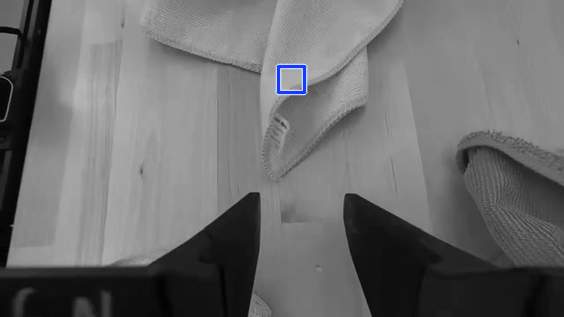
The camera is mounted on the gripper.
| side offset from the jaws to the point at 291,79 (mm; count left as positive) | 5 |
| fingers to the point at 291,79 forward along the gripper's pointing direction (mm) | 104 |
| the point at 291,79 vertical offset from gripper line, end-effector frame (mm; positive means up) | 38 |
